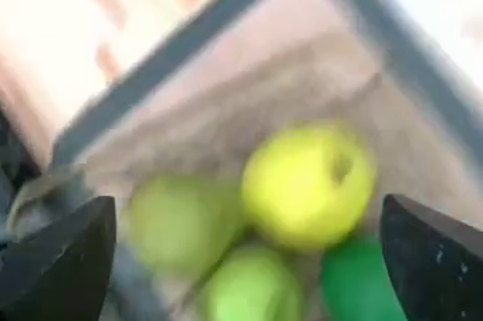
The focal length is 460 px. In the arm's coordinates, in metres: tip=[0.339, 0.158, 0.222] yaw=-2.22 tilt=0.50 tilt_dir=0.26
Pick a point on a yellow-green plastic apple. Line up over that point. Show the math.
Yellow-green plastic apple: at (308, 178)
Spot straight below the gripper: (338, 153)
Error right in the picture ≈ -0.015 m
Error up in the picture ≈ -0.014 m
Picture right, in the arm's axes = (cos(yaw), sin(yaw)) = (cos(-2.22), sin(-2.22)) = (-0.605, -0.797)
Picture up, in the arm's axes = (-sin(yaw), cos(yaw)) = (0.797, -0.605)
Move = error right * picture right + error up * picture up = -0.015 * (-0.605, -0.797) + (-0.014) * (0.797, -0.605) = (-0.002, 0.020) m
New position = tip + move = (0.339, 0.158) + (-0.002, 0.020) = (0.337, 0.178) m
Distance to move = sqrt((-0.002)^2 + 0.020^2) = 0.02010 m
Lined up to begin with (within 0.02 m)? 0.02010 >= 0.02, so no
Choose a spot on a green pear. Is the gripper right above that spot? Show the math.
Green pear: at (186, 215)
Spot straight below the gripper: (338, 153)
Error right in the picture ≈ -0.088 m
Error up in the picture ≈ -0.041 m
Picture right, in the arm's axes = (cos(yaw), sin(yaw)) = (cos(-2.22), sin(-2.22)) = (-0.605, -0.797)
Picture up, in the arm's axes = (-sin(yaw), cos(yaw)) = (0.797, -0.605)
Move = error right * picture right + error up * picture up = -0.088 * (-0.605, -0.797) + (-0.041) * (0.797, -0.605) = (0.021, 0.095) m
New position = tip + move = (0.339, 0.158) + (0.021, 0.095) = (0.360, 0.253) m
Distance to move = sqrt(0.021^2 + 0.095^2) = 0.097 m
Lined up (within 0.02 m)? 0.097 >= 0.02, so no
